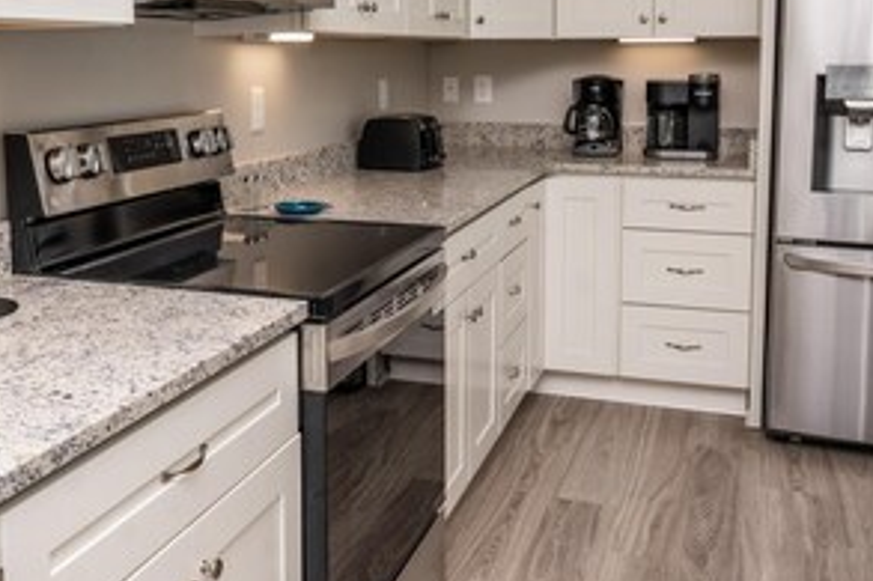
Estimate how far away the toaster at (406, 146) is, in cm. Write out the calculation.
Endpoints: (355, 143), (445, 143)
Actual span ~ 30.0 cm
Apparent span = 445 - 355 = 90 px
Focal length ~ 1010 px
Depth = focal length * actual span / apparent span = 1010 * 30.0 / 90 = 336.7 cm
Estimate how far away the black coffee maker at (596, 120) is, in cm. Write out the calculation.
Endpoints: (593, 74), (592, 157)
Actual span ~ 32.1 cm
Apparent span = sqrt((593 - 592)**2 + (157 - 74)**2) = 83 px
Depth = focal length * actual span / apparent span = 1010 * 32.1 / 83 = 390.6 cm
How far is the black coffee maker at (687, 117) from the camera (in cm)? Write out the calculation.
Endpoints: (688, 75), (687, 159)
Actual span ~ 31.2 cm
Apparent span = sqrt((688 - 687)**2 + (159 - 75)**2) = 84 px
Depth = focal length * actual span / apparent span = 1010 * 31.2 / 84 = 375.1 cm
